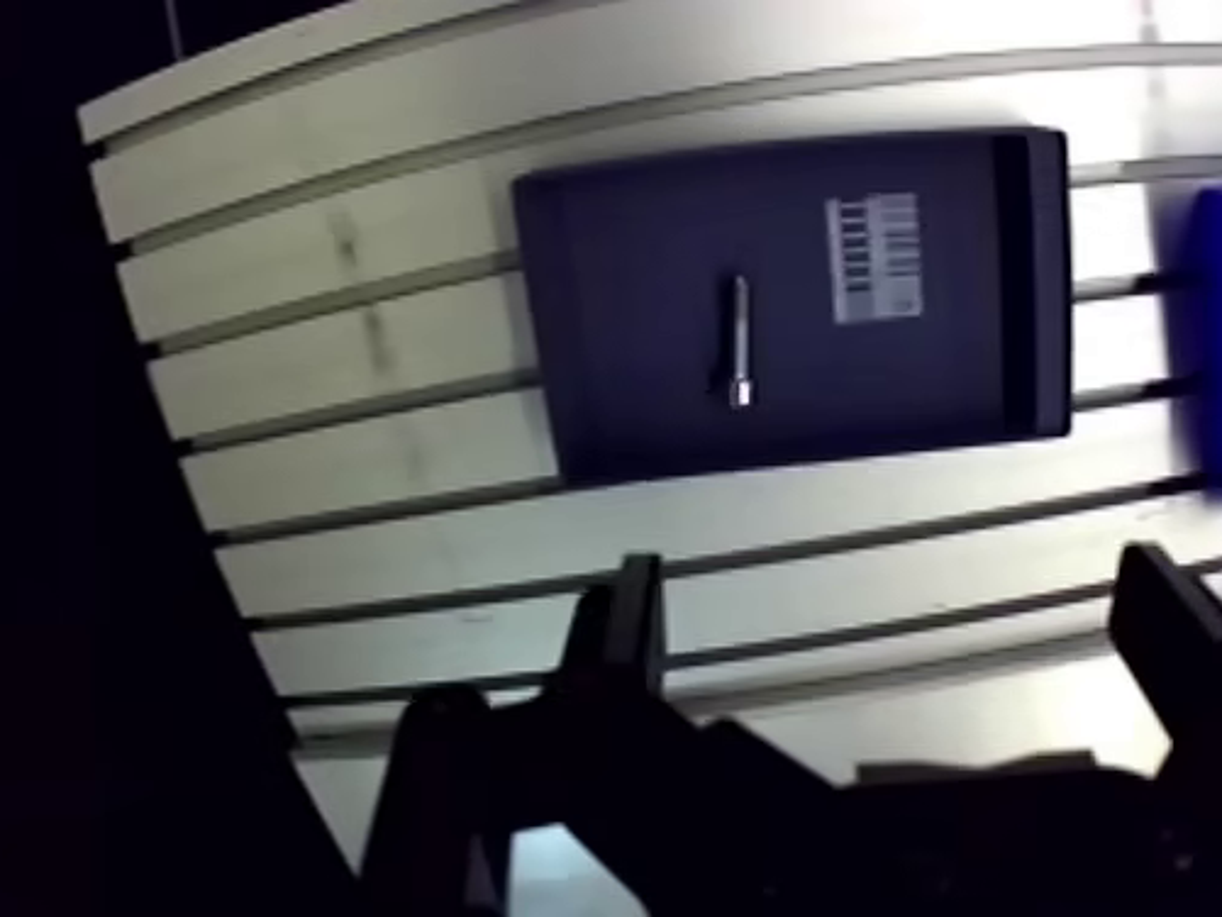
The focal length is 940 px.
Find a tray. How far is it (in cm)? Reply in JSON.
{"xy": [650, 318], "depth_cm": 37.2}
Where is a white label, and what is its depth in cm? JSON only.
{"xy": [871, 254], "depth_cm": 36.2}
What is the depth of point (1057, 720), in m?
0.450
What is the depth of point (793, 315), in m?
0.372
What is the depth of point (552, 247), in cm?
35.0
